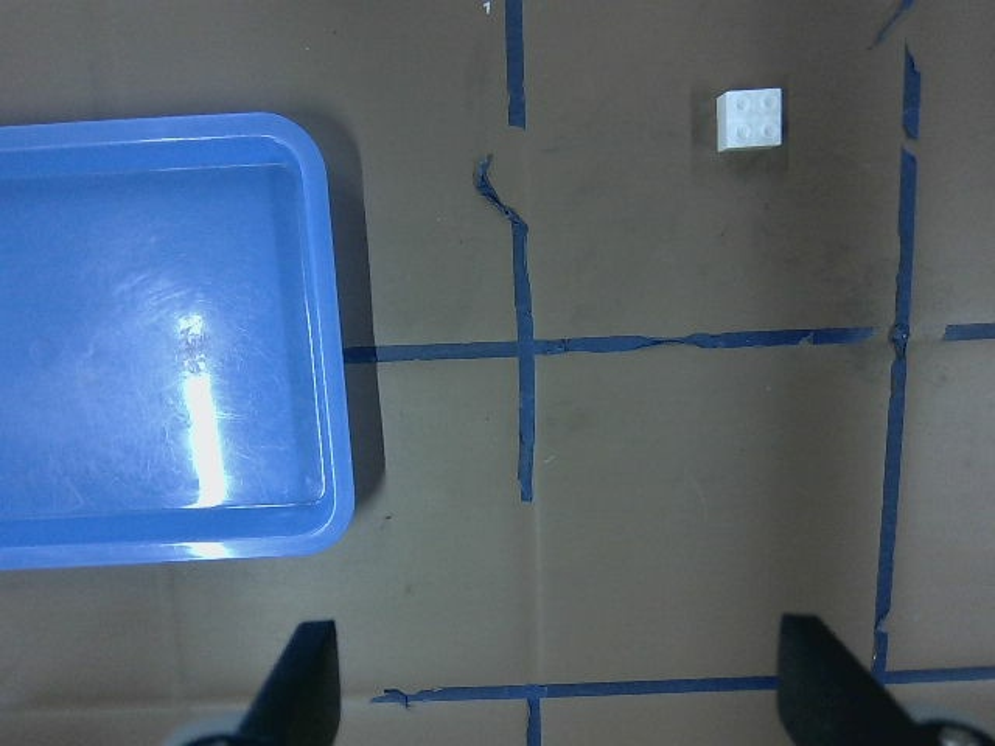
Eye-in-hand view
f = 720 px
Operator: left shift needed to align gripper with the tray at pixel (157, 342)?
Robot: Yes
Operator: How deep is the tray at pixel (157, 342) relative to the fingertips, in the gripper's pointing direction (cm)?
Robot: Approx. 30 centimetres
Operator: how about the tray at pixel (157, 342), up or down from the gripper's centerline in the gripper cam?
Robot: Up
